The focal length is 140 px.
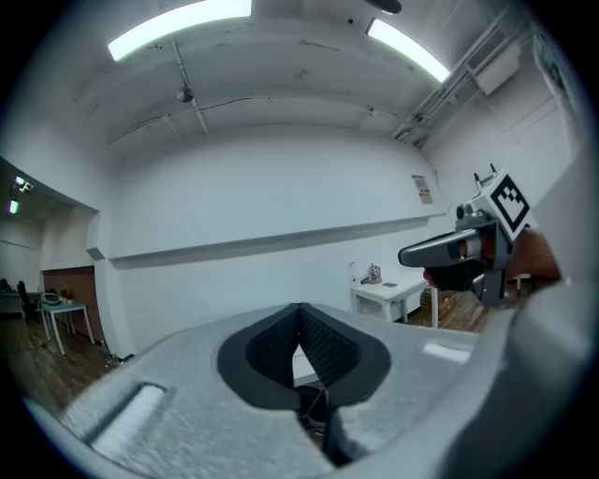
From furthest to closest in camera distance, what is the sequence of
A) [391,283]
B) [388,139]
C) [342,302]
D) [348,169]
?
[388,139]
[348,169]
[342,302]
[391,283]

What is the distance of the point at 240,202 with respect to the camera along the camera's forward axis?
1.445 m

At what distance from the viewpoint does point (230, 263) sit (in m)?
1.459

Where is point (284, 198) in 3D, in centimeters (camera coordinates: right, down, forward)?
(-14.6, -42.3, 152.6)

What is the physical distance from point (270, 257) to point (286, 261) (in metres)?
0.191

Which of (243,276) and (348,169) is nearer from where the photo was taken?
(243,276)

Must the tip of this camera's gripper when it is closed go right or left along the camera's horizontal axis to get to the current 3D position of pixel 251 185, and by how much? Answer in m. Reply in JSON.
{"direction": "left", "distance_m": 0.537}

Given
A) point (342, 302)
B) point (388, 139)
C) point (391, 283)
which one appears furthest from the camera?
point (388, 139)

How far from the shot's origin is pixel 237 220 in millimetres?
1407

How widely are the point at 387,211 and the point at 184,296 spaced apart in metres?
2.755

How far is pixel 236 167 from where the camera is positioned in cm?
151.6

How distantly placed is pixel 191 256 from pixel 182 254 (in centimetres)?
12.2

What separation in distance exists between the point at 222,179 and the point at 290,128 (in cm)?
121.7

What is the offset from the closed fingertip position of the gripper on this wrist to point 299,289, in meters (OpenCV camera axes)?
(0.012, 0.530, 1.392)

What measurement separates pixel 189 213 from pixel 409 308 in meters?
3.187

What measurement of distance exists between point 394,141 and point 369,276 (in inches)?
100.27

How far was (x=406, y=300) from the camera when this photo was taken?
65.56 inches

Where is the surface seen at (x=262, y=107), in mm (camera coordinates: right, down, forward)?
(-465, -1700, 1427)

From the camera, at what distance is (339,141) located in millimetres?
1823

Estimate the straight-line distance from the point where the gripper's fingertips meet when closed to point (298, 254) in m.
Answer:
1.475

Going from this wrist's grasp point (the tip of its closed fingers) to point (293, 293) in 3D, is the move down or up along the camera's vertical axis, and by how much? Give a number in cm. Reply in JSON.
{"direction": "down", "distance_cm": 56.7}

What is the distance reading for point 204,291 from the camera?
135.3cm

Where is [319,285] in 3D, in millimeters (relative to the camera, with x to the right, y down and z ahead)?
(243, 556, 1538)

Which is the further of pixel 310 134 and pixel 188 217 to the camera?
pixel 310 134

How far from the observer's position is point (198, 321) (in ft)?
4.160

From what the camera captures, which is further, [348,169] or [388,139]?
[388,139]

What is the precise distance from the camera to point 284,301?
4.764 feet
